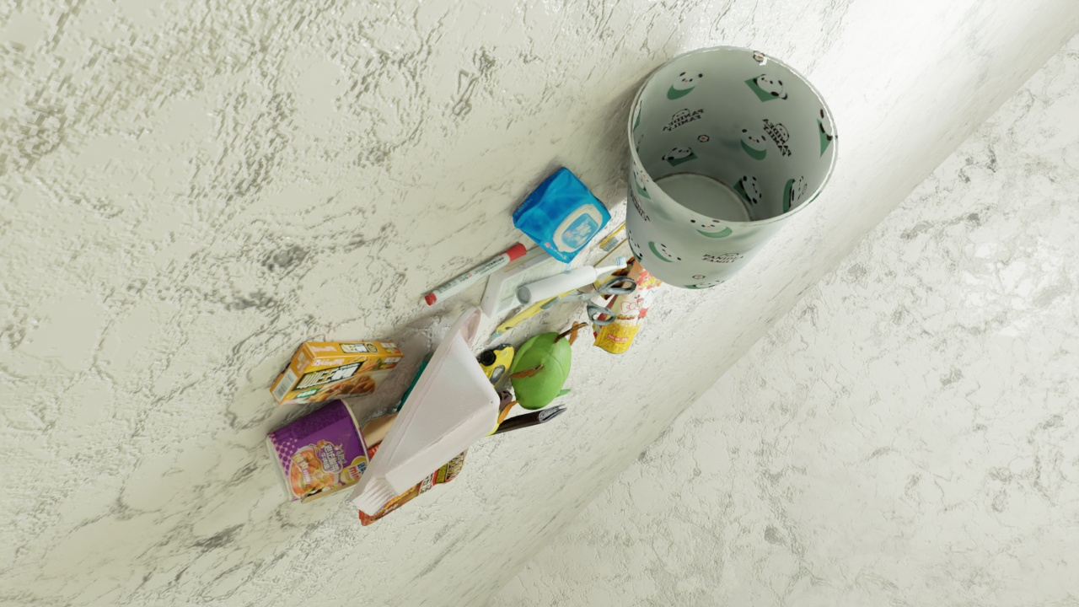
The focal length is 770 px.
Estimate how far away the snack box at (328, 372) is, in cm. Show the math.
Opposite edges: (279, 374), (395, 367)
True size parallel to the image plane ≈ 13.3 cm
Size in pixels = √((395 - 279)² + (374 - 367)²) = 116 px
Depth = focal length · true size / size in pixels = 770 · 13.3 / 116 = 88.3 cm
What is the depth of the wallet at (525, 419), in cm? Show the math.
Opposite edges: (497, 427), (566, 409)
True size parallel to the image plane ≈ 12.2 cm
Size in pixels = √((566 - 497)² + (427 - 409)²) = 71 px
Depth = focal length · true size / size in pixels = 770 · 12.2 / 71 = 132.3 cm
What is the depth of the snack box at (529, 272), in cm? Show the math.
Opposite edges: (489, 318), (575, 265)
True size parallel to the image plane ≈ 13.6 cm
Size in pixels = √((575 - 489)² + (318 - 265)²) = 101 px
Depth = focal length · true size / size in pixels = 770 · 13.6 / 101 = 103.7 cm
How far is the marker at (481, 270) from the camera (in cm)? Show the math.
Opposite edges: (425, 303), (525, 246)
True size parallel to the image plane ≈ 14.1 cm
Size in pixels = √((525 - 425)² + (303 - 246)²) = 115 px
Depth = focal length · true size / size in pixels = 770 · 14.1 / 115 = 94.4 cm
